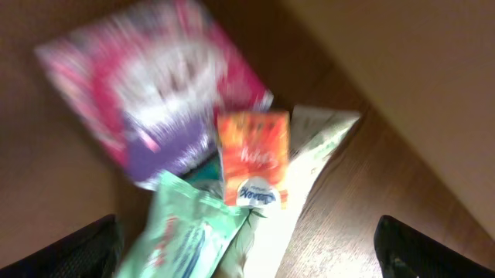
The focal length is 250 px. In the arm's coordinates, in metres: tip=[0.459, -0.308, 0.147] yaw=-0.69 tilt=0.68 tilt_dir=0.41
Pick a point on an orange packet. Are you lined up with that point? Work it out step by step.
Orange packet: at (253, 132)
Spot straight below the gripper: (200, 205)
Gap right in the image ≈ 0.029 m
Gap up in the image ≈ 0.051 m
Image right, in the arm's axes = (cos(yaw), sin(yaw)) = (cos(-0.69), sin(-0.69)) = (0.771, -0.637)
Image up, in the arm's axes = (-sin(yaw), cos(yaw)) = (0.637, 0.771)
Move = gap right × image right + gap up × image up = 0.029 × (0.771, -0.637) + 0.051 × (0.637, 0.771) = (0.055, 0.021) m
Goal = tip + move = (0.459, -0.308) + (0.055, 0.021) = (0.514, -0.287) m
Length of the move = √(0.055² + 0.021²) = 0.059 m
Lined up (within 0.02 m)? 0.059 ≥ 0.02, so no
